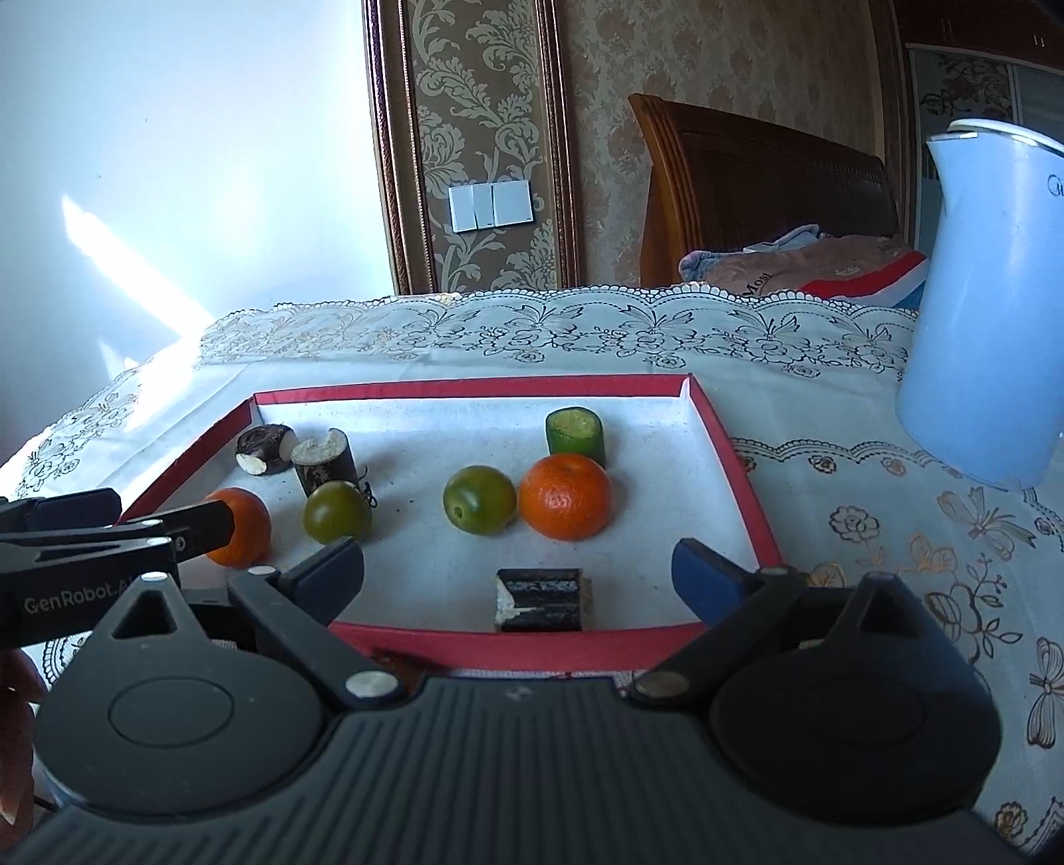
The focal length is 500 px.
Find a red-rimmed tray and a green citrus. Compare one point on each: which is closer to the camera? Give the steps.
Red-rimmed tray: at (466, 386), depth: about 31.7 cm
Green citrus: at (479, 500), depth: about 22.2 cm
Compare the depths: 22.2 < 31.7
Closer to the camera: green citrus
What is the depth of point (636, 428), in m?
0.305
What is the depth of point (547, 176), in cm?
93.7
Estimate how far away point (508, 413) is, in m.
0.316
